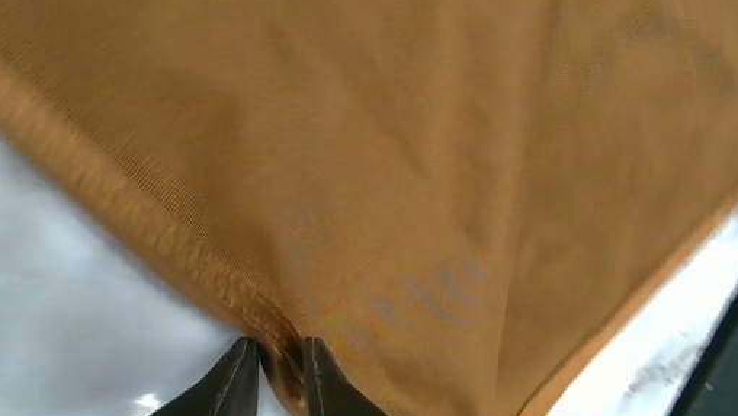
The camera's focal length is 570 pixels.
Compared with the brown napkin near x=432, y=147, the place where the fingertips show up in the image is lower.
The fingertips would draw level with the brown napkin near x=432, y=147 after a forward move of 44 mm.
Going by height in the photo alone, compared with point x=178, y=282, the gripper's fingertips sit lower.
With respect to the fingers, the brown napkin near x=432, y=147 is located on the right.
